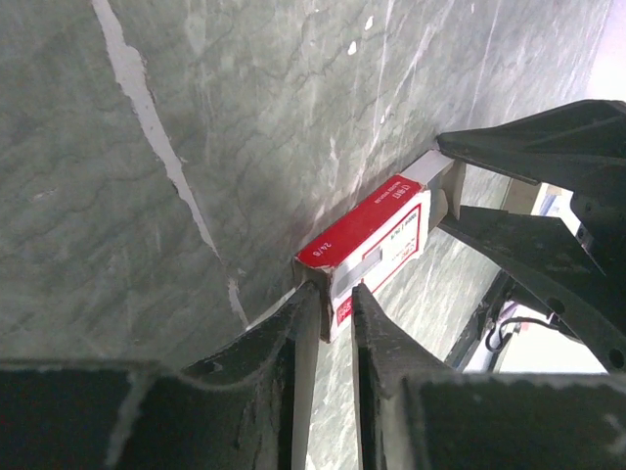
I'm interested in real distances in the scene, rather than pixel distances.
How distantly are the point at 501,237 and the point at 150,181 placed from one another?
168mm

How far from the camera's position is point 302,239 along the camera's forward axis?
14.9 cm

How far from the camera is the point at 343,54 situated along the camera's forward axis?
0.129m

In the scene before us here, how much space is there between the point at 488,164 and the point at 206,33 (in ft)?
0.456

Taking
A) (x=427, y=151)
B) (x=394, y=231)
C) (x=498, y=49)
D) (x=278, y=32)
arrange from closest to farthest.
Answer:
(x=278, y=32), (x=394, y=231), (x=427, y=151), (x=498, y=49)

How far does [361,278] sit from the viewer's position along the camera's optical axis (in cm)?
16.3

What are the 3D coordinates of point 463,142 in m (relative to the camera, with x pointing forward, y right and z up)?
(0.194, 0.071, 0.044)

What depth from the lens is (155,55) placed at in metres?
0.085

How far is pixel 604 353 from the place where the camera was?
16.3 cm

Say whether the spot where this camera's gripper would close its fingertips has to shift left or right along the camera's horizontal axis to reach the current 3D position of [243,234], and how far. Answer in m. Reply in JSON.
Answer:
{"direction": "left", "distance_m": 0.028}

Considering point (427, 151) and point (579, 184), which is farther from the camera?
point (427, 151)

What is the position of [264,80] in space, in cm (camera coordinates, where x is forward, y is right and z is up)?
(10.9, -1.2, 3.9)

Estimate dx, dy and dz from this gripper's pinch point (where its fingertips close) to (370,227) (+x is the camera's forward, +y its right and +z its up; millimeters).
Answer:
(10, 14, 21)

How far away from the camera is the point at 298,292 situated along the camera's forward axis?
0.128 metres

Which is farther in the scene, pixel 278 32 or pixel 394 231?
pixel 394 231

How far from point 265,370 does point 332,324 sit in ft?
0.285

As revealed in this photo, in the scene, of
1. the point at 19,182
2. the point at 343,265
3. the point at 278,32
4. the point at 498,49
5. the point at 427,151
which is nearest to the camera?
the point at 19,182

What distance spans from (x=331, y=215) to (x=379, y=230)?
1.9 centimetres

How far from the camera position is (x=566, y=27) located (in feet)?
1.103

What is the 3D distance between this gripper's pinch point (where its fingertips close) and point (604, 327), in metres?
0.114

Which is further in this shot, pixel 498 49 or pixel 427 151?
pixel 498 49

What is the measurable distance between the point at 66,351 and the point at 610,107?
0.718 feet

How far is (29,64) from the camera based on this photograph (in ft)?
0.233

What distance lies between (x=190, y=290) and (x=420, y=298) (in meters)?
0.201

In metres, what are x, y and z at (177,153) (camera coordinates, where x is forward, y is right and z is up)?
(0.098, -0.030, 0.018)

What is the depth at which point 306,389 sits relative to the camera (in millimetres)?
114

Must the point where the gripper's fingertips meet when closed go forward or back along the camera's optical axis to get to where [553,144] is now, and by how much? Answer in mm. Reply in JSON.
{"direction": "forward", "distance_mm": 31}
